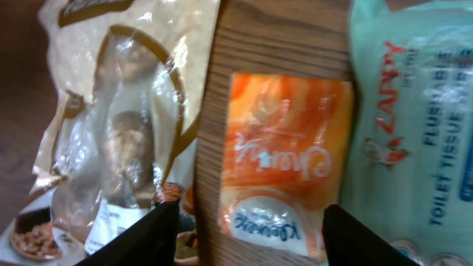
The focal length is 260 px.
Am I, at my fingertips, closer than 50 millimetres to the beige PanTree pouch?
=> No
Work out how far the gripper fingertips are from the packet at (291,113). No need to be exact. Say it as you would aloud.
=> Forty-two millimetres
